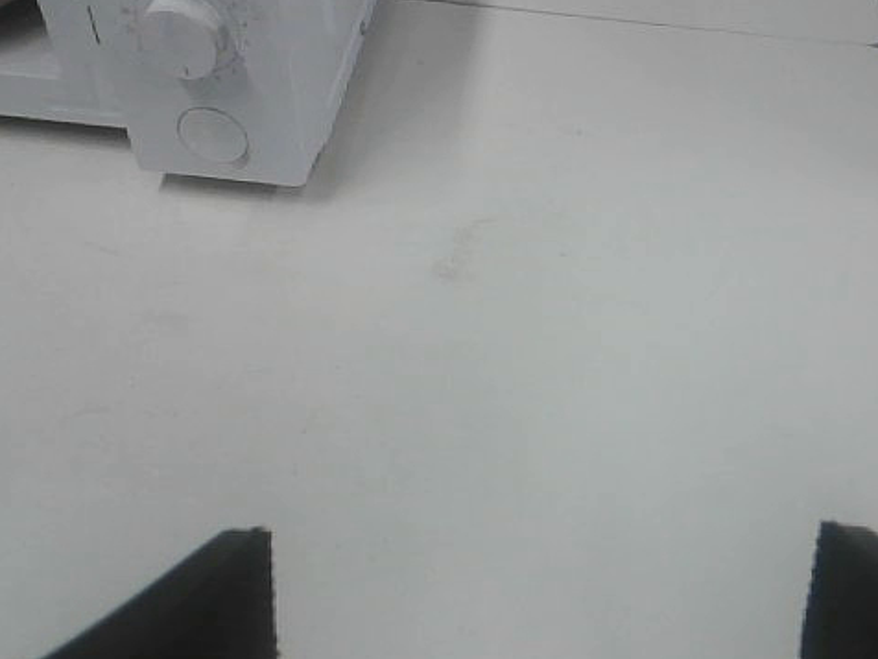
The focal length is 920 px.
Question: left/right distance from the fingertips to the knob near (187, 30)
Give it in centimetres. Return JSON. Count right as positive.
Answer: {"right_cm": -15.2}

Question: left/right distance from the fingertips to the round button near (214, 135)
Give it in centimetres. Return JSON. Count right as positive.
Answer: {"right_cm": -16.0}

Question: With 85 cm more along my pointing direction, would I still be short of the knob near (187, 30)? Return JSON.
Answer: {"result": false}

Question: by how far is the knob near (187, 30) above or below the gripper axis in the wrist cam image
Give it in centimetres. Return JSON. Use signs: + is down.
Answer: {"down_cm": -6.0}

